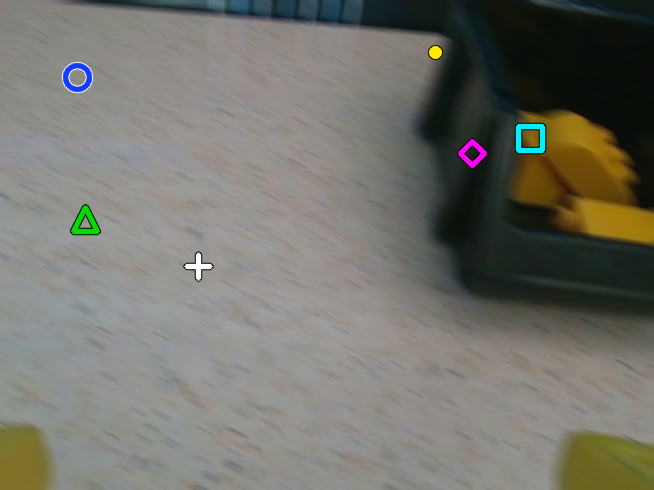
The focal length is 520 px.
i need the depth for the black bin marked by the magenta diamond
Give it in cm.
21.7 cm
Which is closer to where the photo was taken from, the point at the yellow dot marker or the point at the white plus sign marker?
The point at the white plus sign marker
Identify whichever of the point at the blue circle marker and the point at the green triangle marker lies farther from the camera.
The point at the blue circle marker
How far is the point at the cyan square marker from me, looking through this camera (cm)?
27.2 cm
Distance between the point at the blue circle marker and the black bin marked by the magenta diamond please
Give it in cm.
24.4 cm
